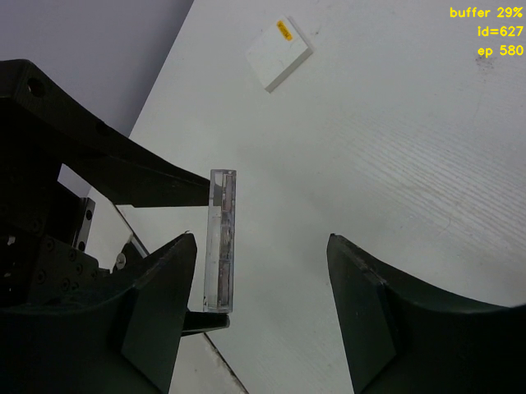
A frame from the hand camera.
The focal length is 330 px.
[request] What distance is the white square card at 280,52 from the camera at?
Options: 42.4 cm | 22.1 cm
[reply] 42.4 cm
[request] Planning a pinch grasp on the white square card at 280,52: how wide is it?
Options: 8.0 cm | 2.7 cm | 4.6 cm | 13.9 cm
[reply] 8.0 cm
